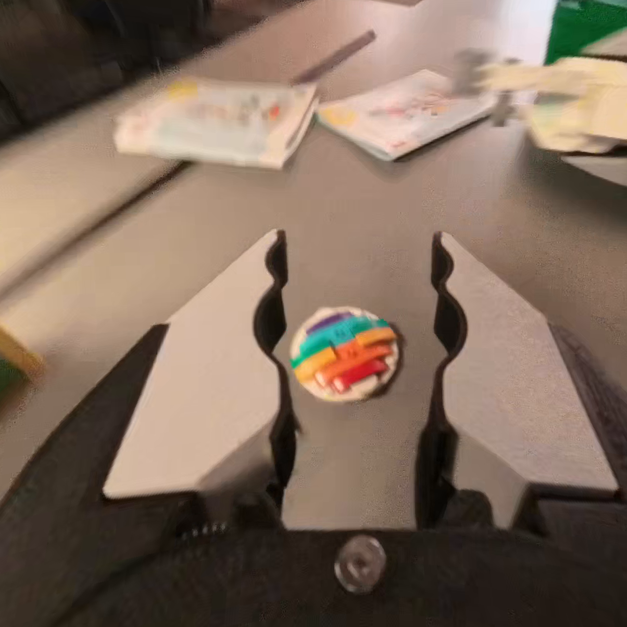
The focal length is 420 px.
[request] How do the spot at pixel column 315, row 258 and the spot at pixel column 339, row 320 compare, which is closer to the camera?
[reply] spot at pixel column 339, row 320
[request] Need depth of the spot at pixel column 152, row 121 from the camera. (in centimetres) A rough figure will do. Digits only.
[reply] 43
[request] Would you say the spot at pixel column 38, row 279 or the spot at pixel column 106, row 64 is farther from the camera?
[reply] spot at pixel column 106, row 64
